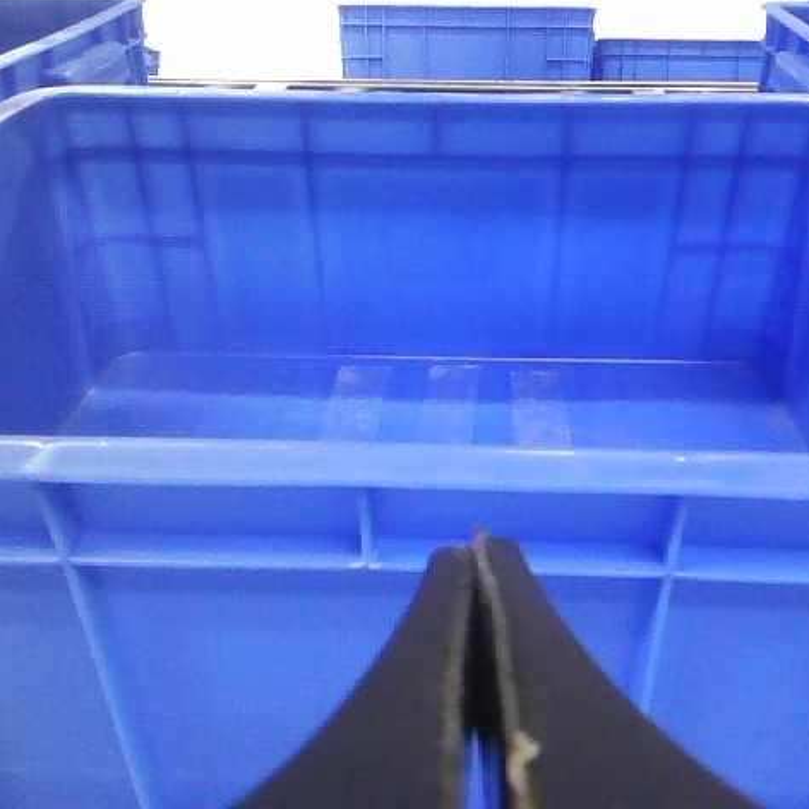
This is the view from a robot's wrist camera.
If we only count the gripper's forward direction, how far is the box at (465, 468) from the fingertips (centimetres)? Around 5.4 centimeters.
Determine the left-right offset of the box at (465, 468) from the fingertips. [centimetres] 0.1 centimeters to the left.
